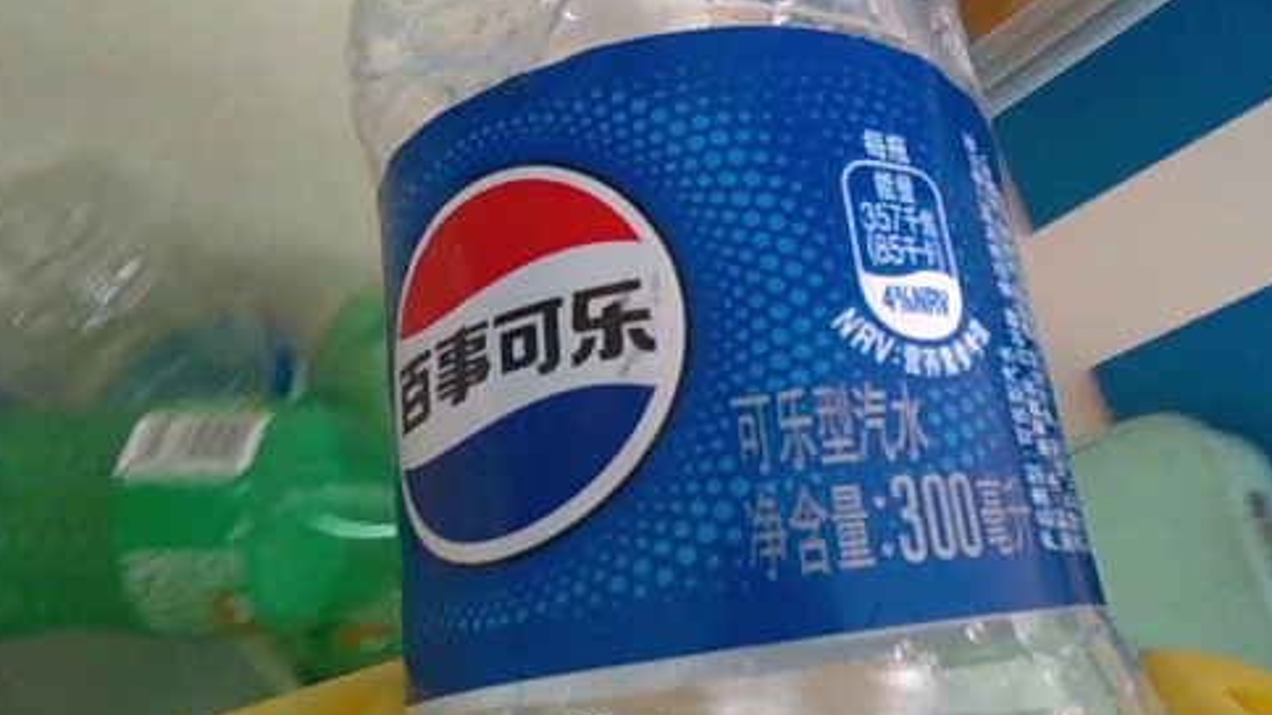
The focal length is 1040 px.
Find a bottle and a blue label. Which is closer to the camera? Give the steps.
Bottle: pixel (198, 519), depth: about 23.5 cm
Blue label: pixel (724, 400), depth: about 7.1 cm
Depths: 7.1 < 23.5
Answer: blue label
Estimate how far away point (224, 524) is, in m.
0.236
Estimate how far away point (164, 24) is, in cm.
25.4
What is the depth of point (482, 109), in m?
0.083
